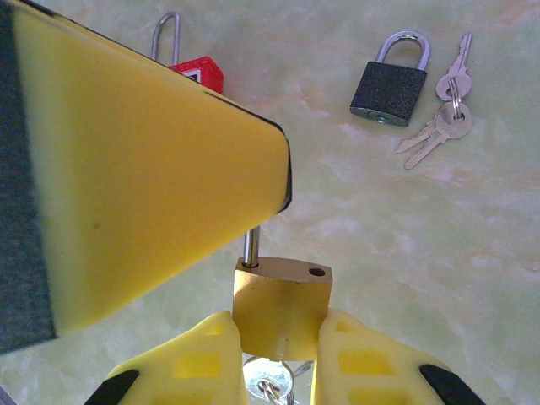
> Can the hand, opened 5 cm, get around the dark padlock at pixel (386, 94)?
yep
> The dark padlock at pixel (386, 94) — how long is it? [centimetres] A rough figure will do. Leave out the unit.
5
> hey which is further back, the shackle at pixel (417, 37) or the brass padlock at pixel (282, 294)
shackle
